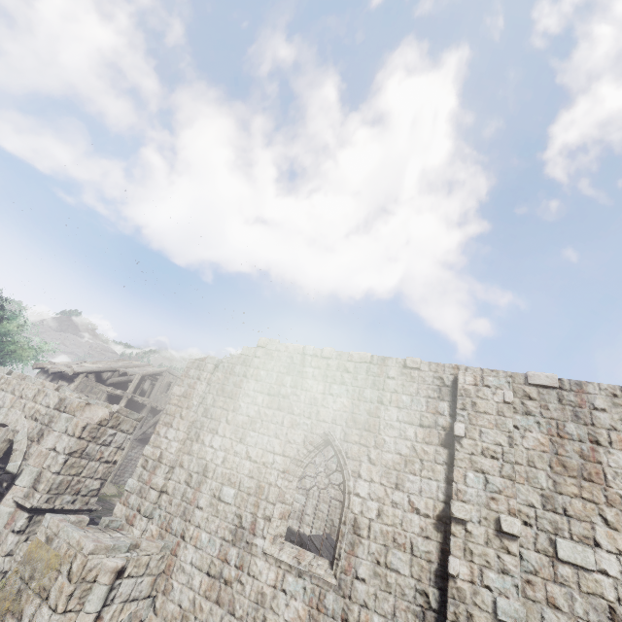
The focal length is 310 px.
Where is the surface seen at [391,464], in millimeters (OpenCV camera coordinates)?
(2153, 4111, 8352)

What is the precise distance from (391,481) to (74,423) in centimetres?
1195

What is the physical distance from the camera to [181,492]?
984 cm

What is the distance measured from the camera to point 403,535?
24.5 ft

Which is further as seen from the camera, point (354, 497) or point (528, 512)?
point (354, 497)

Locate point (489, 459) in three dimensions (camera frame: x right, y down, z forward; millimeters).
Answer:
(4294, 3569, 7488)

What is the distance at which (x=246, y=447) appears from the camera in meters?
9.98

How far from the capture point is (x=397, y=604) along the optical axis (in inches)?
269

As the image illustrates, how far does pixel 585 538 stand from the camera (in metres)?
6.44

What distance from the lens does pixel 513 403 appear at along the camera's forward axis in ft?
27.0

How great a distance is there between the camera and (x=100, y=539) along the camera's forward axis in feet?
26.7

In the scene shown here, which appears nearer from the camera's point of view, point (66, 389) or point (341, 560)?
point (341, 560)

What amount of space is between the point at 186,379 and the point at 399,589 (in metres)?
9.06

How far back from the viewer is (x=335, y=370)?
34.1ft

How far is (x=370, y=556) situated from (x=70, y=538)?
23.5 ft

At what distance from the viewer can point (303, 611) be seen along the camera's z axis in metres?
7.31

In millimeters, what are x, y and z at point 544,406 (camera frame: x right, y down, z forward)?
(5980, 2449, 7957)

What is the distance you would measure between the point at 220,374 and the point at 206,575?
588 cm

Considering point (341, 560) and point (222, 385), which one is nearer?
point (341, 560)

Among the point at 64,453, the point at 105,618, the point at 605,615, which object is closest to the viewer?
the point at 605,615

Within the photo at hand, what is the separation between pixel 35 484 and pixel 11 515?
3.41 ft

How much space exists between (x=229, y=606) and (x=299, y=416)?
4894 mm

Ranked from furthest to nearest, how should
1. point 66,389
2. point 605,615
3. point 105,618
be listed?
point 66,389, point 105,618, point 605,615
